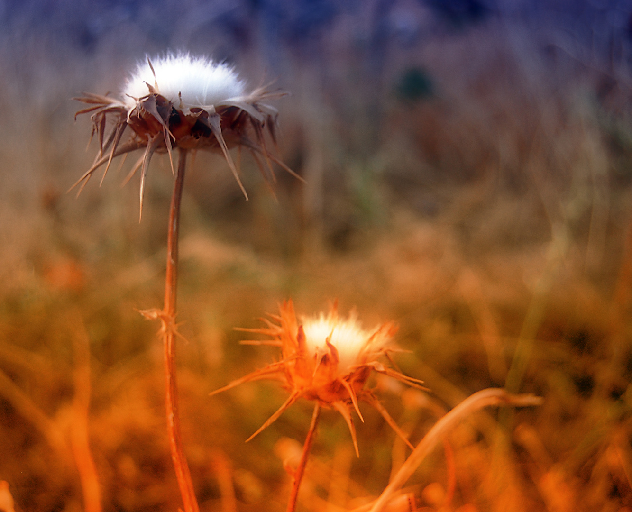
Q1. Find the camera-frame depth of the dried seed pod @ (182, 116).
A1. 16.4 centimetres

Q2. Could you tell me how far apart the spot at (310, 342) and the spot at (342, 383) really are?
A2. 1.7 centimetres

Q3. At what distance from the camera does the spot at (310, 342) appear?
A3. 17.5 centimetres

